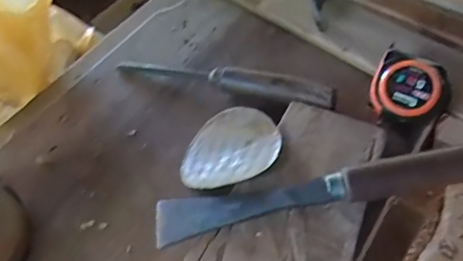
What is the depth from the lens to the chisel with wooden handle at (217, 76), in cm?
46.3
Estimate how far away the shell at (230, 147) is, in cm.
40.7
